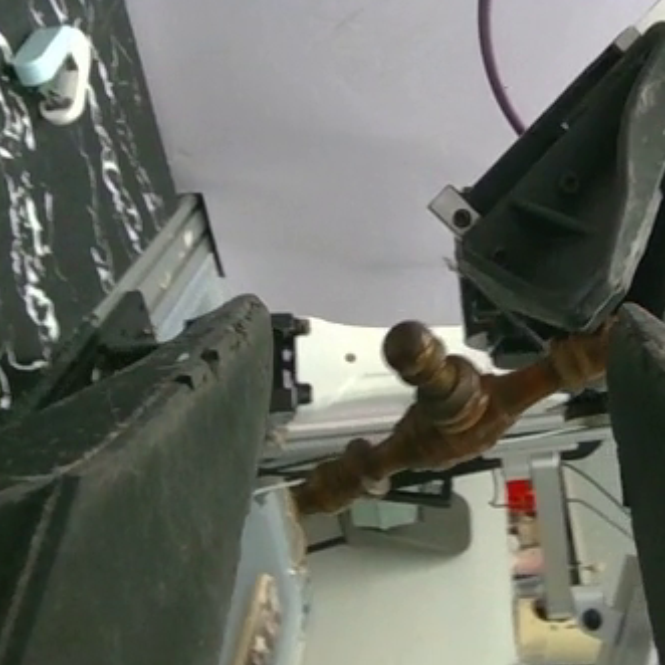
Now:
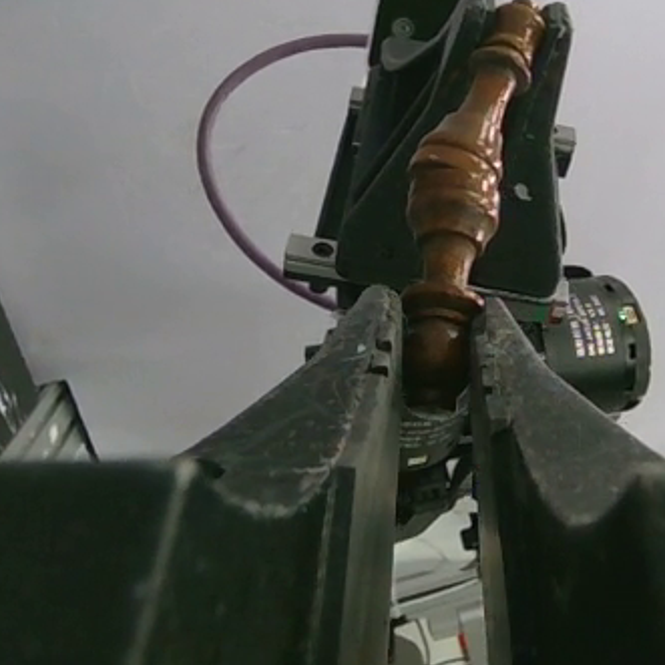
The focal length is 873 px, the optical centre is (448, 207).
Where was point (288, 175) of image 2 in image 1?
[430, 25]
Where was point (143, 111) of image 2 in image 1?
out of view
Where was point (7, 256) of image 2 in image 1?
[162, 69]
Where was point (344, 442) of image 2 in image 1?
on the gripper
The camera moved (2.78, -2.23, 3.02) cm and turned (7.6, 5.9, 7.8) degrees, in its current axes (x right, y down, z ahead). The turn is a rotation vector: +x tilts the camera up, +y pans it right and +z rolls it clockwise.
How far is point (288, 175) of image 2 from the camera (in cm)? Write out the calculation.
Same point in image 1: (430, 25)
Lens distortion: small
With the camera's turn undone = (430, 25) rotated by (-7.6, -5.9, -7.8) degrees = (324, 152)
Shift in x = 324 - 288 = 36 px
Pixels from centre = 324 - 448 = -124 px
Depth = (focal length * move right - pixels from centre * move ahead) / shift = (873 * 2.78 - (-124) * 3.02) / 36 = (2426.94 - (-374.48)) / 36 = 2801.42 / 36 = 77.8 cm
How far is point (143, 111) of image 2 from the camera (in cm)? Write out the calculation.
Same point in image 1: out of view, so can't triangulate
Estimated depth ≈ 73.6 cm
